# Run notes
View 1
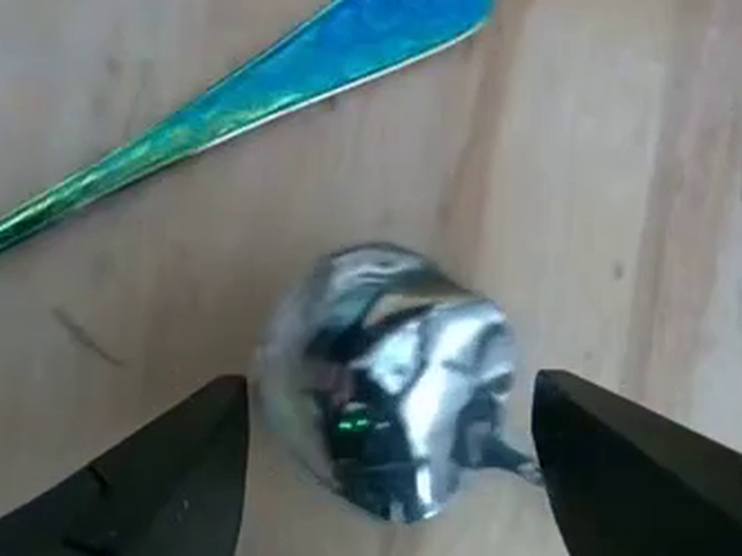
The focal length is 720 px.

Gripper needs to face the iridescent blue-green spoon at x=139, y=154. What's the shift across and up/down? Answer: left 37 mm, then up 35 mm
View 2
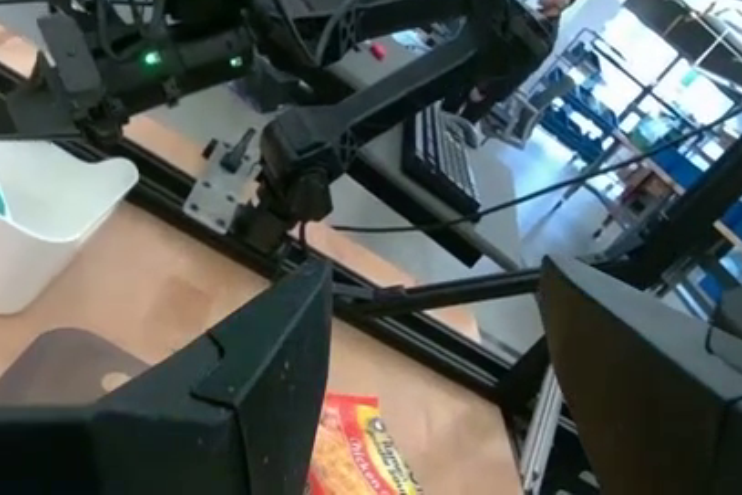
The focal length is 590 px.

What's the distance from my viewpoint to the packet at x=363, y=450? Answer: 463 mm
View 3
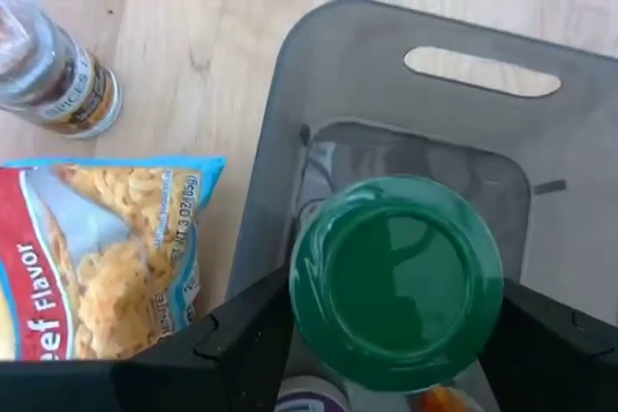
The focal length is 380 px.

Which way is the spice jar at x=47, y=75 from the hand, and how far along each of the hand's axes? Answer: left 118 mm, then up 56 mm, then forward 48 mm
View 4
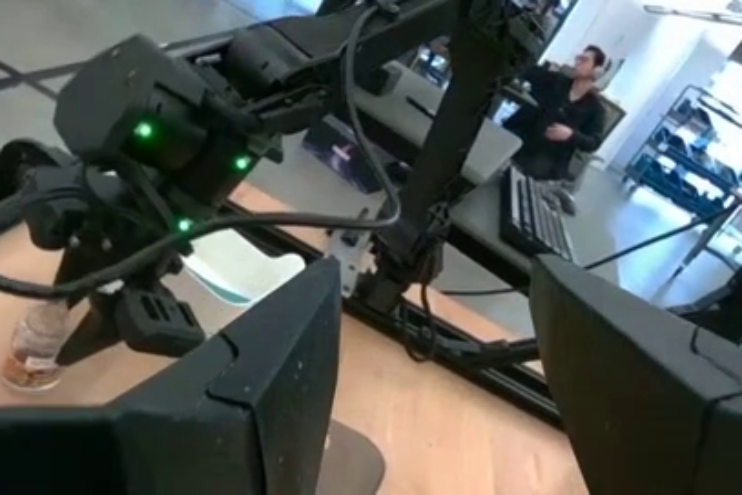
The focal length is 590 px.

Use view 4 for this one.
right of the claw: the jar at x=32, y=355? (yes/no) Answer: no
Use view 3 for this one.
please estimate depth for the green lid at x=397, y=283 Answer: 75 mm
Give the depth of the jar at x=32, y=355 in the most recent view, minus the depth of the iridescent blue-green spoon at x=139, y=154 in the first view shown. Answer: 300 mm
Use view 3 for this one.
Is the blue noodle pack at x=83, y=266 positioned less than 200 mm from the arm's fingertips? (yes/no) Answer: yes
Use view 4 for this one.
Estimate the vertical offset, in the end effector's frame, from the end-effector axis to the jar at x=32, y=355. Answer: down 203 mm
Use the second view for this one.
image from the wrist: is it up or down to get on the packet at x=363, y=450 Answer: down
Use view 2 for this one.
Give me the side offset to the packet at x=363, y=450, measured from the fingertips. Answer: left 21 mm
